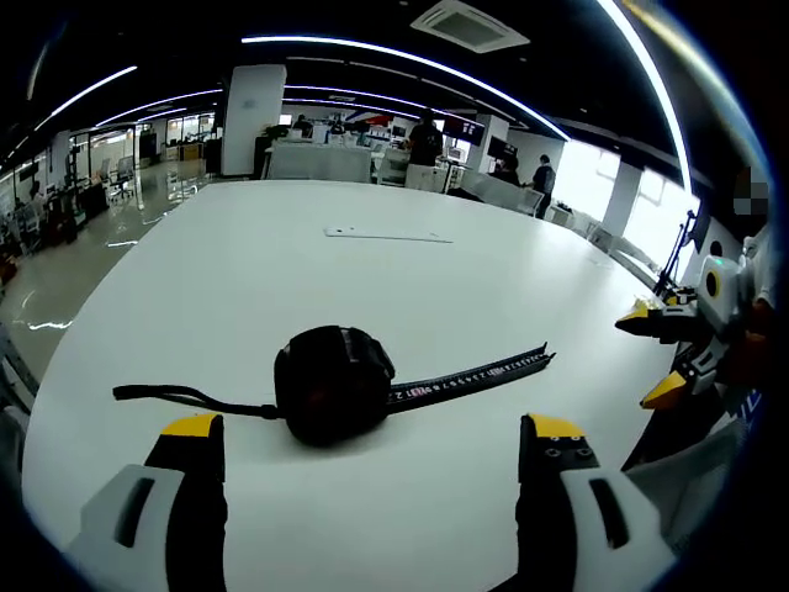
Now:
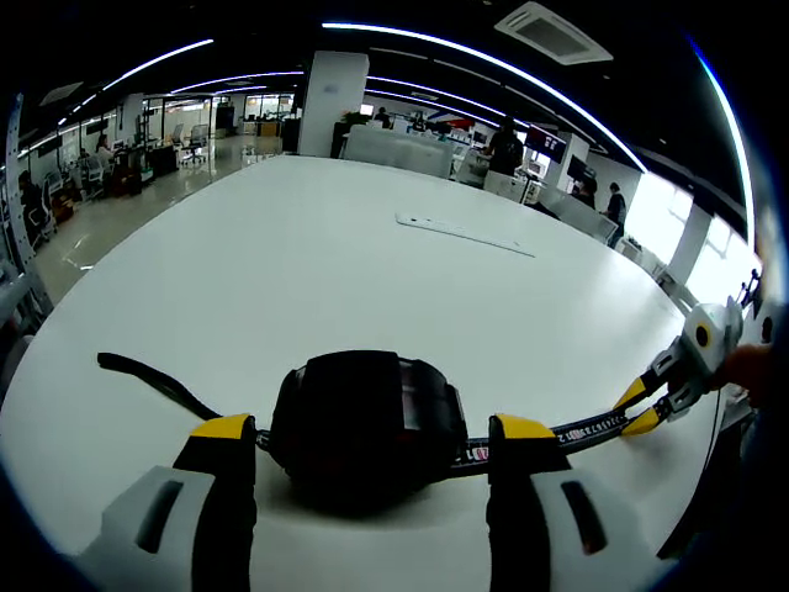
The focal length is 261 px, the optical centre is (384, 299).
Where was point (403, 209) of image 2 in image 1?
[330, 221]
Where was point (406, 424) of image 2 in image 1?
[351, 360]
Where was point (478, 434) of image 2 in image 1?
[413, 379]
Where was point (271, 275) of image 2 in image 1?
[236, 297]
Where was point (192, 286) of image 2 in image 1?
[175, 317]
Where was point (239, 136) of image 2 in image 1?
[163, 163]
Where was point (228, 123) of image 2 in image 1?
[151, 151]
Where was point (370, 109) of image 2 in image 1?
[289, 118]
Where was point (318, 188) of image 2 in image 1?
[254, 212]
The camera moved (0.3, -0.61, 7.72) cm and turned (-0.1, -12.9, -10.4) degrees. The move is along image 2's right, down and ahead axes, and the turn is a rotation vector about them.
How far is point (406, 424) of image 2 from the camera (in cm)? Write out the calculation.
Match in image 1: (351, 360)
Lens distortion: too large to triangulate
Depth ≈ 7.9 cm
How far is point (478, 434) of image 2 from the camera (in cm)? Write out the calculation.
Match in image 1: (413, 379)
Lens distortion: too large to triangulate
Depth ≈ 16.1 cm
